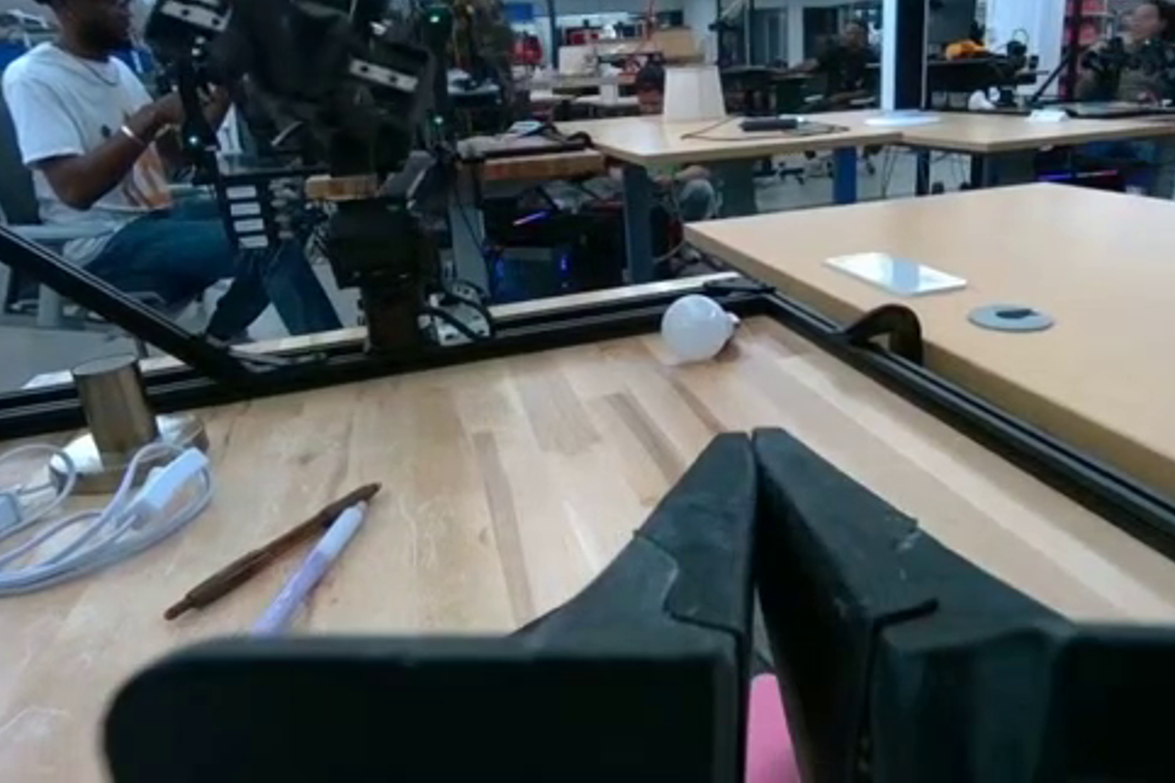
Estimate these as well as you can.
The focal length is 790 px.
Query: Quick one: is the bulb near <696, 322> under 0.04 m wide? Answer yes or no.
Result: No
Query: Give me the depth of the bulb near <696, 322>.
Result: That's 0.695 m.
